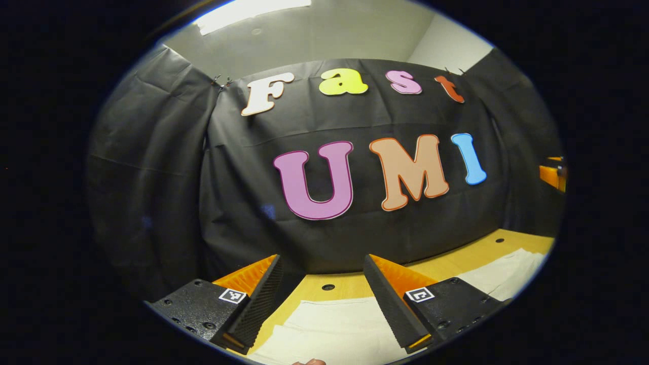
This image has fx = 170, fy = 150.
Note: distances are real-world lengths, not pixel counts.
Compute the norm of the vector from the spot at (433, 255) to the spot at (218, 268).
Looks like 1.073 metres.
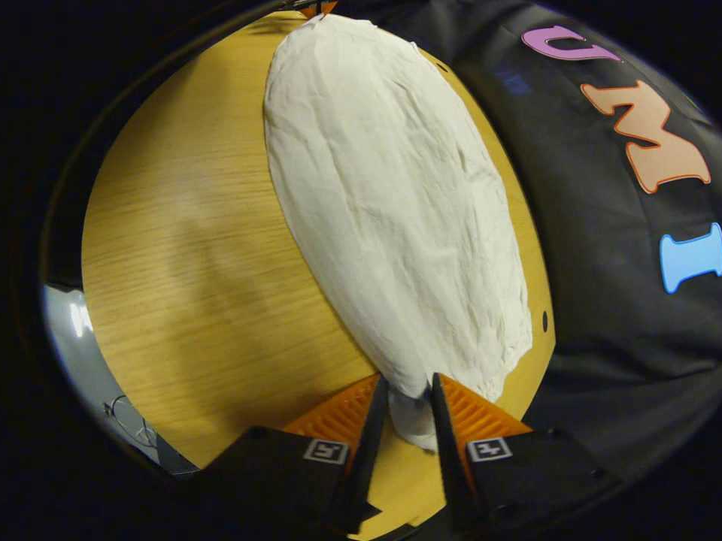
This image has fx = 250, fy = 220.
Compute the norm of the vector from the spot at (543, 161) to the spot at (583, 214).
Looks like 0.206 metres.
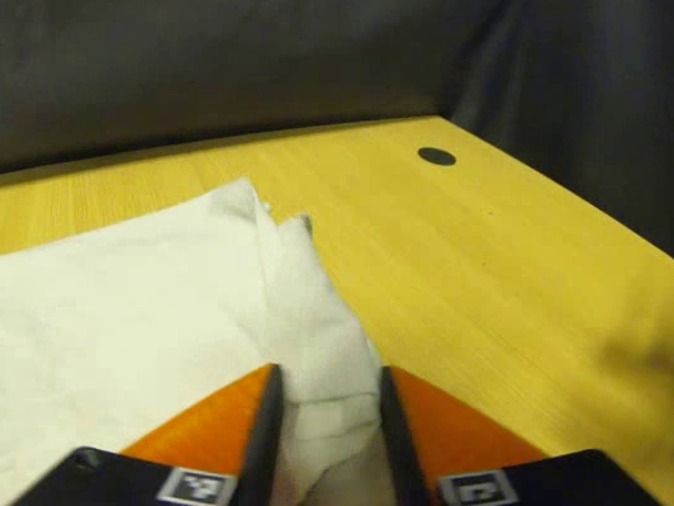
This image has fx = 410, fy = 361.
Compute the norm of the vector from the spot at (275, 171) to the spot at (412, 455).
Looks like 0.409 metres.
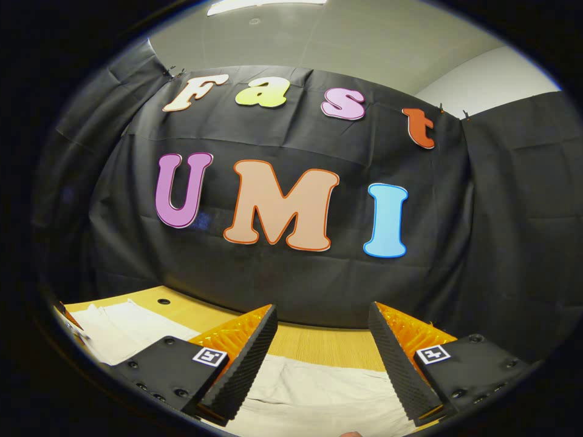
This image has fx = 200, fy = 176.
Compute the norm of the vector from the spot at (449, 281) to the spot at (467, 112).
Looks like 1.386 metres.
